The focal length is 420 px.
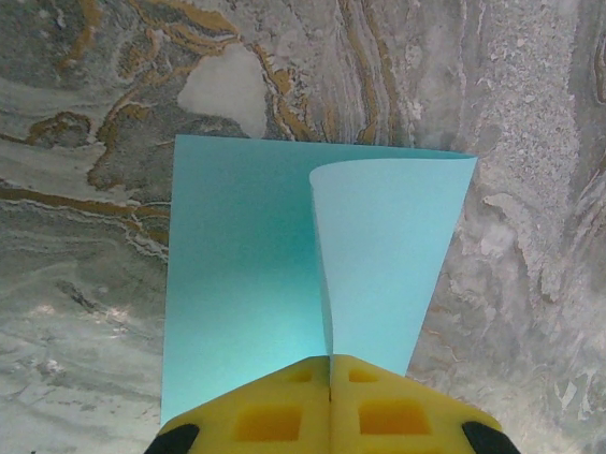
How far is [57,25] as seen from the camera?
0.07 metres

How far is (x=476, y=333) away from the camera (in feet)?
0.65

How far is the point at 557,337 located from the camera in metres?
0.26

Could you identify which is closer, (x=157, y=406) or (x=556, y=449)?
(x=157, y=406)

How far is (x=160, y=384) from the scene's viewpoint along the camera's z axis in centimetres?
11.3

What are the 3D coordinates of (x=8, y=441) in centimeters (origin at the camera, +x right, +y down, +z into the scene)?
(-6.6, 4.8, 9.7)

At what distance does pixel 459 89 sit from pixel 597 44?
0.08 m

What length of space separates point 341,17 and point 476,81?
57mm

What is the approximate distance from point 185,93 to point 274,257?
4.8cm

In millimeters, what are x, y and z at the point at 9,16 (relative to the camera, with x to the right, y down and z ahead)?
(-47, -34, 68)

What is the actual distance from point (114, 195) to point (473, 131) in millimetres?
112

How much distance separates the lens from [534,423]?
306 millimetres

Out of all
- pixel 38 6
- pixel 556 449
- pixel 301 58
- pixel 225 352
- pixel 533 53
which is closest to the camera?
pixel 38 6

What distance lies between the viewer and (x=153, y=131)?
0.09 metres

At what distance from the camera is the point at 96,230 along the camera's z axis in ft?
0.29

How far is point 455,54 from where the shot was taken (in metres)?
0.12

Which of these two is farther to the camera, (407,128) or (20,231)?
(407,128)

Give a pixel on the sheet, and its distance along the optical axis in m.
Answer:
(245, 262), 0.110 m
